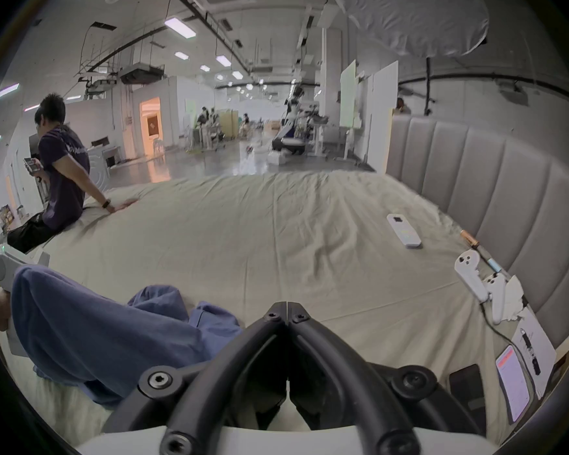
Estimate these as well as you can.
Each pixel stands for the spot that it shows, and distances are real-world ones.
[INFO] measured distance the point at [262, 64] to the point at [180, 150]: 4.35 meters
[INFO] the point at [359, 309] or the point at [157, 95] farther away: The point at [157, 95]
[INFO] depth excess of the point at [262, 64] over the point at [171, 169]: 1.55 meters
[INFO] depth to the point at [187, 175]: 2.91 meters
[INFO] the point at [376, 76] camera distance: 2.10 meters
[INFO] range the point at [359, 309] to the point at [187, 175]: 3.40 meters
[INFO] depth reading for the point at [180, 150]: 5.32 meters
